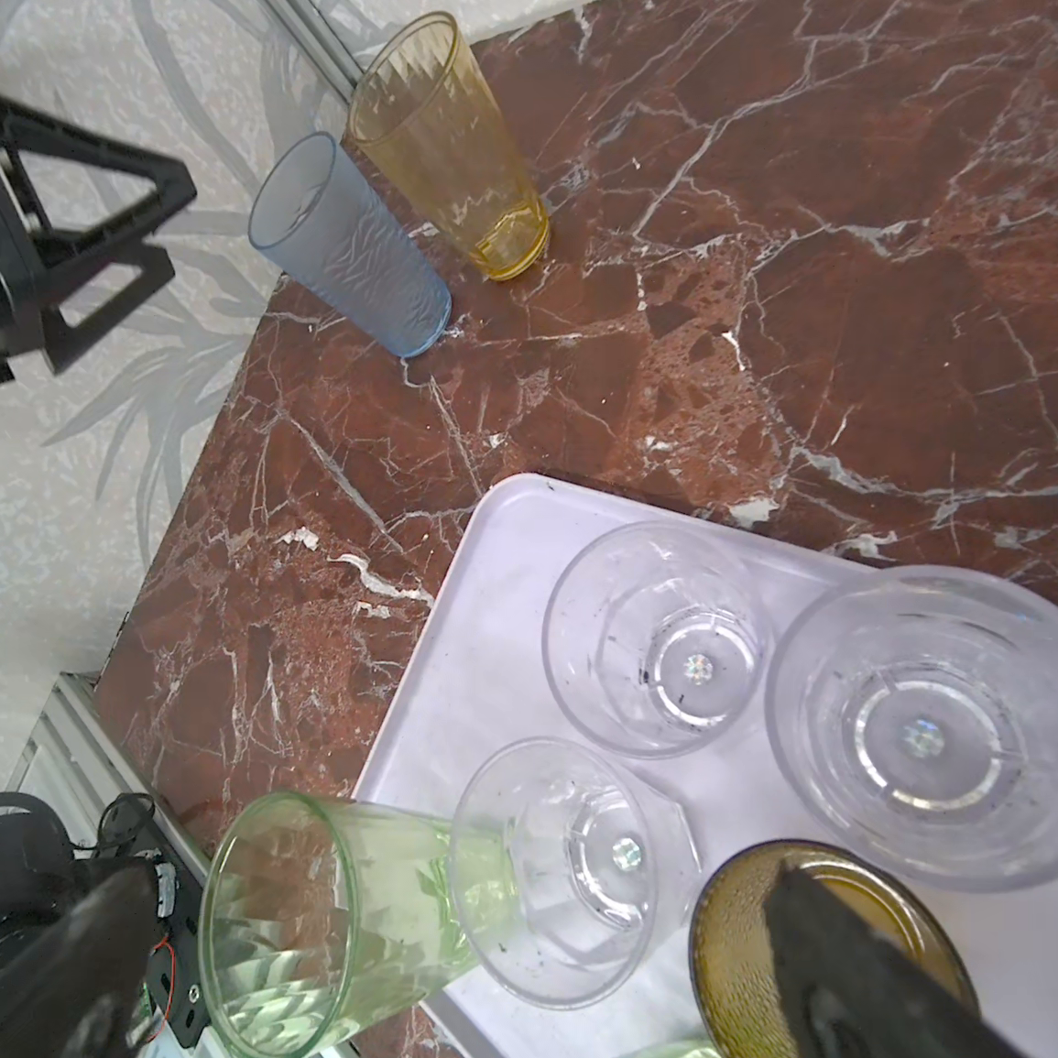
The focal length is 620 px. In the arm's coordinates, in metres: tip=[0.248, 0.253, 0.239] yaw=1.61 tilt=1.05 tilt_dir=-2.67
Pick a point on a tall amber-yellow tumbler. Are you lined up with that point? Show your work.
Tall amber-yellow tumbler: at (424, 116)
Spot straight below the gripper: (711, 873)
Offset right in the picture ~ -0.073 m
Offset up in the picture ~ 0.356 m
Picture right, in the arm's axes = (cos(yaw), sin(yaw)) = (cos(1.61), sin(1.61)) = (-0.039, 0.999)
Picture up, in the arm's axes = (-sin(yaw), cos(yaw)) = (-0.999, -0.039)
Move = offset right * picture right + offset up * picture up = -0.073 * (-0.039, 0.999) + 0.356 * (-0.999, -0.039) = (-0.353, -0.087) m
Goal = tip + move = (0.248, 0.253) + (-0.353, -0.087) = (-0.105, 0.166) m
Distance to move = sqrt((-0.353)**2 + (-0.087)**2) = 0.364 m
Lined up (within 0.02 m)? 0.364 >= 0.02, so no
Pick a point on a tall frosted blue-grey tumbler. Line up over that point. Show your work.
Tall frosted blue-grey tumbler: at (326, 231)
Spot straight below the gripper: (711, 873)
Offset right in the picture ~ -0.161 m
Offset up in the picture ~ 0.345 m
Picture right, in the arm's axes = (cos(yaw), sin(yaw)) = (cos(1.61), sin(1.61)) = (-0.039, 0.999)
Picture up, in the arm's axes = (-sin(yaw), cos(yaw)) = (-0.999, -0.039)
Move = offset right * picture right + offset up * picture up = -0.161 * (-0.039, 0.999) + 0.345 * (-0.999, -0.039) = (-0.338, -0.174) m
Goal = tip + move = (0.248, 0.253) + (-0.338, -0.174) = (-0.090, 0.079) m
Distance to move = sqrt((-0.338)**2 + (-0.174)**2) = 0.380 m
Lined up before moving (within 0.02 m)? 0.380 >= 0.02, so no
